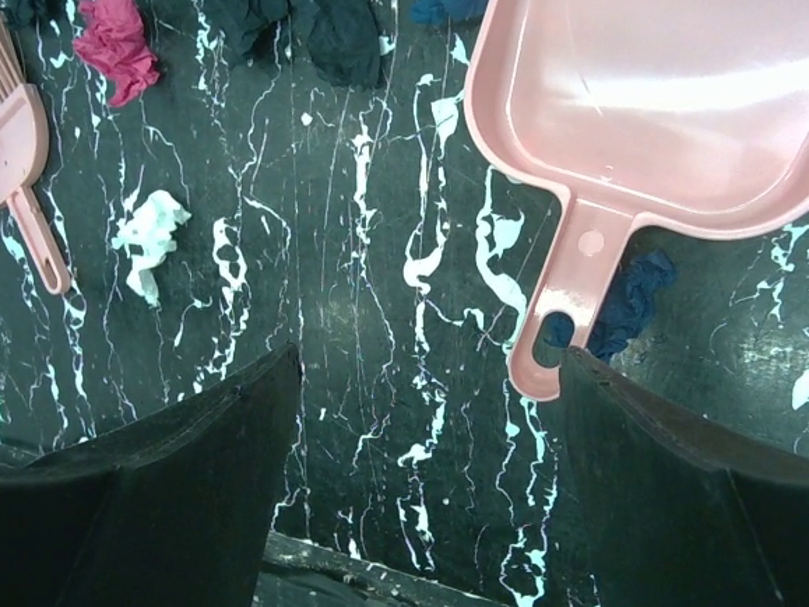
As seen from the camera, a string stretched from the gripper to the dark blue scrap at column 635, row 302 would run in which direction, left or right?
[a] right
[b] left
=> [a] right
If the robot turned its wrist camera as little as possible so that the pink dustpan at column 683, row 72 just slipped out of view, would it turn right or left?
[a] right
[b] left
=> [b] left
Reading the picture downward from its upper edge, which comes last, the pink dustpan at column 683, row 72 or the dark blue scrap at column 635, row 302?
[a] the pink dustpan
[b] the dark blue scrap
=> [b] the dark blue scrap
